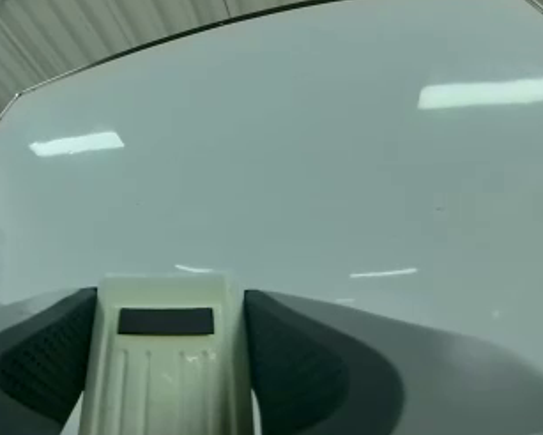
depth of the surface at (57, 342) Roughly 6.2 centimetres.
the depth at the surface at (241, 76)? Roughly 28.1 centimetres.
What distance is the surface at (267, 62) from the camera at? Roughly 28.5 centimetres.
